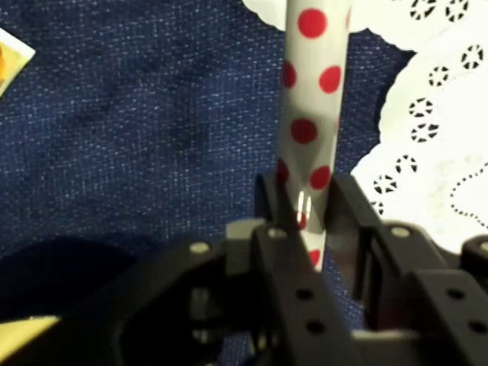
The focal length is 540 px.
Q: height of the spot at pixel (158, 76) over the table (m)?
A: 0.000
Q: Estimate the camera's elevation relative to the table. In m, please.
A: 0.250
